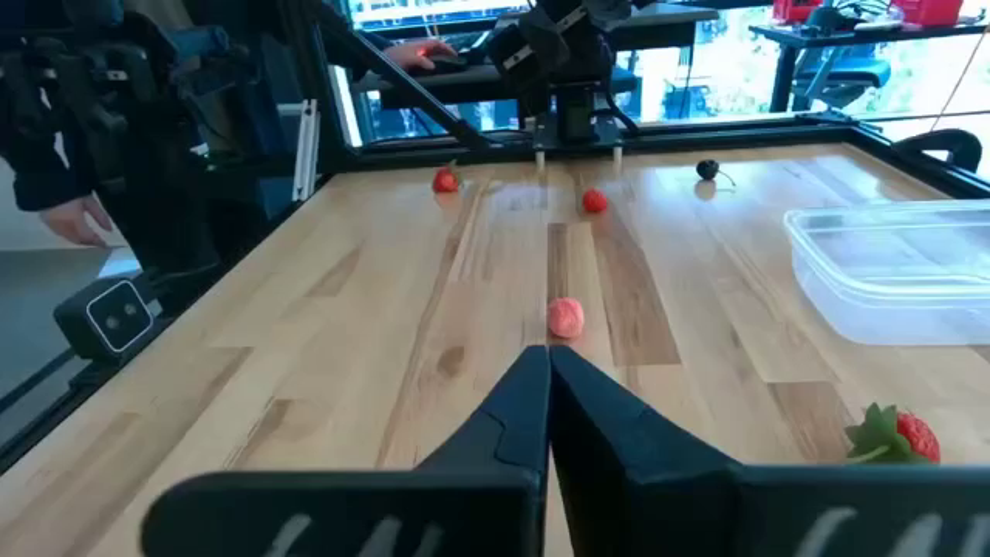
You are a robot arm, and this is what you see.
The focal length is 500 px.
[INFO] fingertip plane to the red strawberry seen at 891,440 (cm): 9.5
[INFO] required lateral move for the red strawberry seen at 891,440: right
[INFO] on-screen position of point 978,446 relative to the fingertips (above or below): below
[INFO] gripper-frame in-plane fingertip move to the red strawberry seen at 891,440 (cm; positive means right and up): [17.2, -9.4]
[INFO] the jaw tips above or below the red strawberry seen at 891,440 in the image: above
